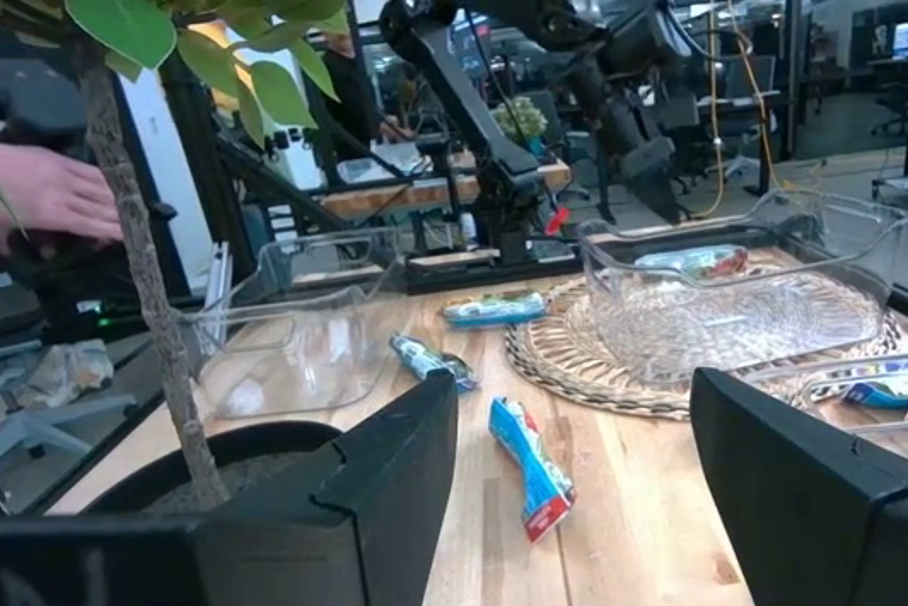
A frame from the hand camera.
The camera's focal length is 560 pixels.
Input: Which vertical adjustment, up or down in the camera picture, aims the jaws straight at the plant stem?
Output: Up.
Input: What is the remaining forward travel for the fingers to reach the plant stem? Use centimetres.
Output: 8.1cm.
Input: left shift needed to align gripper with the plant stem?
Output: Yep.
